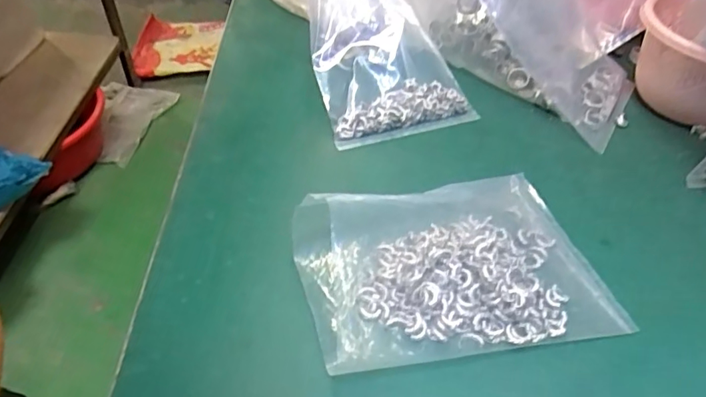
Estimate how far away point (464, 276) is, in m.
0.33
